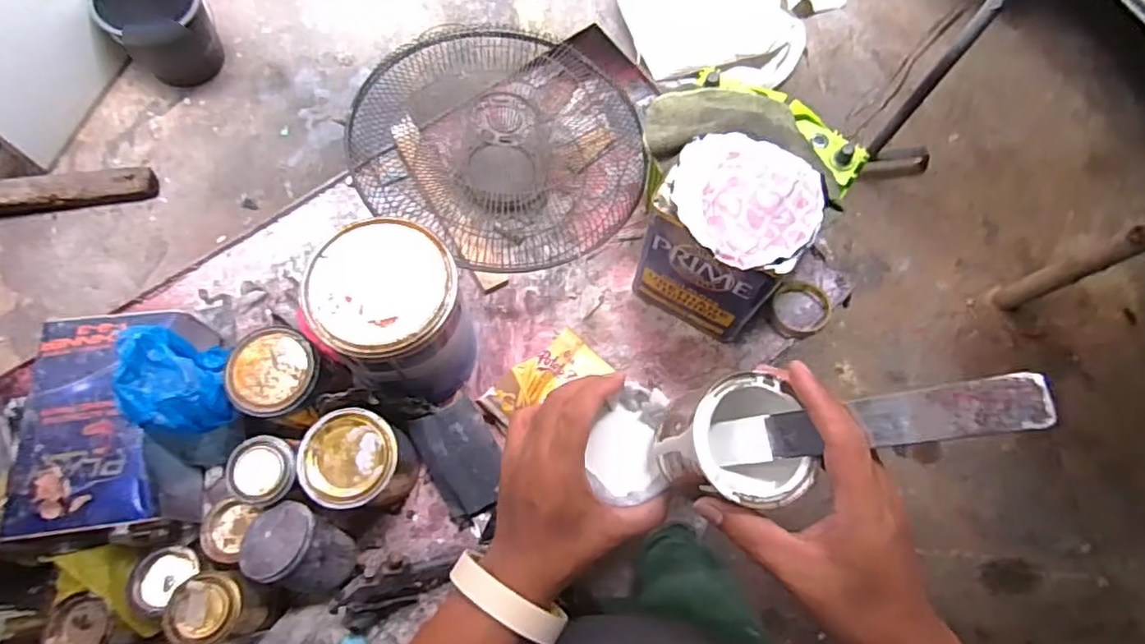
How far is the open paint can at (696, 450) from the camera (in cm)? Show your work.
Endpoints: (658, 459), (818, 459)
Real span ≈ 9.4 cm
Span in the image = 818 - 658 = 160 px
Focal length ≈ 590 px
Depth = focal length · real span / span in the image = 590 · 9.4 / 160 = 34.7 cm
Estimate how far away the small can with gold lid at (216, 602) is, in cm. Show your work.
Endpoints: (163, 612), (272, 612)
Real span ≈ 11.5 cm
Span in the image = 272 - 163 = 109 px
Depth = focal length · real span / span in the image = 590 · 11.5 / 109 = 62.2 cm
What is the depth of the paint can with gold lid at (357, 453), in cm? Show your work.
Endpoints: (296, 460), (418, 460)
Real span ≈ 14.6 cm
Span in the image = 418 - 296 = 122 px
Depth = focal length · real span / span in the image = 590 · 14.6 / 122 = 70.6 cm
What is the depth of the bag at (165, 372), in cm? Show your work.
Endpoints: (112, 378), (223, 378)
Real span ≈ 12.6 cm
Span in the image = 223 - 112 = 111 px
Depth = focal length · real span / span in the image = 590 · 12.6 / 111 = 67.0 cm
